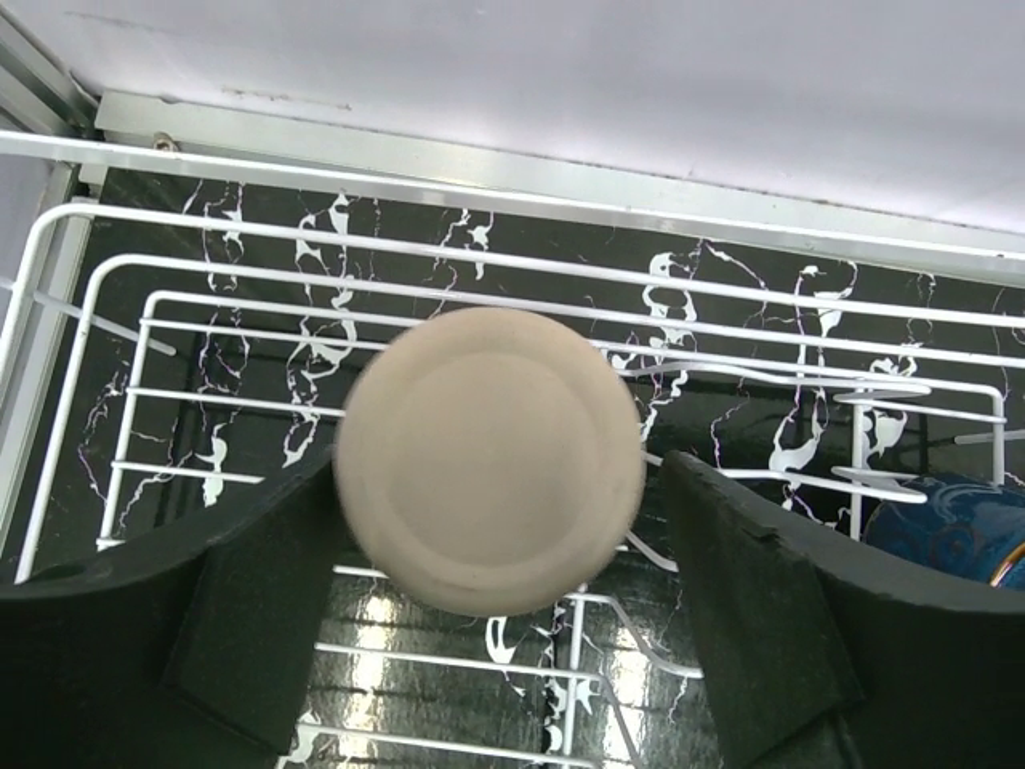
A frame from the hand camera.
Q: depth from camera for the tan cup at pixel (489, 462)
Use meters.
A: approx. 0.117 m
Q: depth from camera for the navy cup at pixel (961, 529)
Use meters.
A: approx. 0.206 m
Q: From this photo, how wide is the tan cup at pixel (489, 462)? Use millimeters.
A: approx. 60 mm
